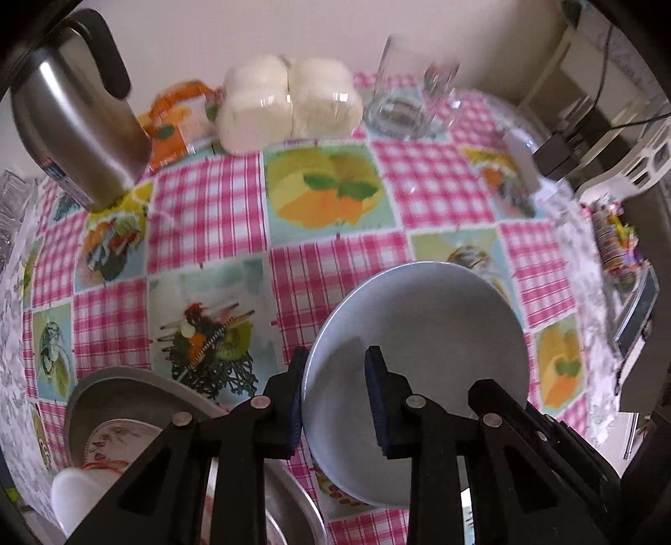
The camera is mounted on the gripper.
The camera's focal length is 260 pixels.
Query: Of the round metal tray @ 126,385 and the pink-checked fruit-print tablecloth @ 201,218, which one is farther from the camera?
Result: pink-checked fruit-print tablecloth
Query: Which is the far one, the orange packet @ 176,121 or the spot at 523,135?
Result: spot at 523,135
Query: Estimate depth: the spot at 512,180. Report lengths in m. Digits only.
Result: 0.267
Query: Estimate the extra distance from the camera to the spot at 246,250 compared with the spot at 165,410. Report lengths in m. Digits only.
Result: 0.083
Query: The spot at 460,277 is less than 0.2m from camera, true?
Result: Yes.
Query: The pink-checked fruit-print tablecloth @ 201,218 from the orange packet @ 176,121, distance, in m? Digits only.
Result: 0.124
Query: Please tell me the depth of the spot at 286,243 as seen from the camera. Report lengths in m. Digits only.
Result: 0.213
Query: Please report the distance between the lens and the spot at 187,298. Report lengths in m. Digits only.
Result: 0.194
